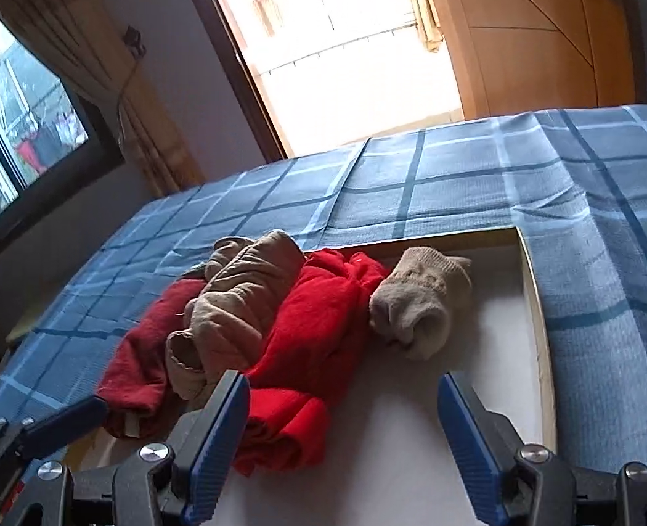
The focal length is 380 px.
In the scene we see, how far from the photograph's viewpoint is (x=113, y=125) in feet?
3.779

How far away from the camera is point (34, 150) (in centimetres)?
134.1

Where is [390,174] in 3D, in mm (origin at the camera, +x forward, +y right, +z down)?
(429, 77, -103)

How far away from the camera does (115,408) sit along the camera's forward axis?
21.7 centimetres

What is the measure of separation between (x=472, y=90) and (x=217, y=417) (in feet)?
4.572

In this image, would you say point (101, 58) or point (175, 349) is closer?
point (175, 349)

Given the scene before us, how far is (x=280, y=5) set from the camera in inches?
64.68

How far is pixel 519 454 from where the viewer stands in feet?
0.233

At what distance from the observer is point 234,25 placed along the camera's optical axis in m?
1.104

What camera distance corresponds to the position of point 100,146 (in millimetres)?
1247

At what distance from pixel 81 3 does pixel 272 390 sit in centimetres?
142.5

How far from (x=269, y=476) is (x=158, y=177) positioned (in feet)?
4.054

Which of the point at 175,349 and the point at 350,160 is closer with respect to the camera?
the point at 175,349

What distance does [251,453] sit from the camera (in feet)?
0.534

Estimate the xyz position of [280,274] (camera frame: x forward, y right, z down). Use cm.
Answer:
(26.1, -3.0, 0.8)

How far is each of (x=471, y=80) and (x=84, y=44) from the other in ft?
4.427

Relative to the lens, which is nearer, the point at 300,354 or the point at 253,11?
the point at 300,354

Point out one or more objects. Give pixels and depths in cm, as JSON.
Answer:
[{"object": "bright red roll", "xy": [312, 341], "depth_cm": 19.4}, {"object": "drawer floor", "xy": [398, 471], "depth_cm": 16.5}]
